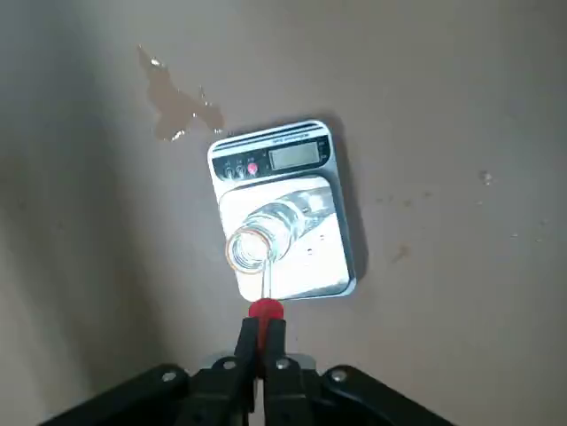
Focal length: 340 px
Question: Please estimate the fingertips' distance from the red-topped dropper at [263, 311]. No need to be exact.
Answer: 1 centimeter.

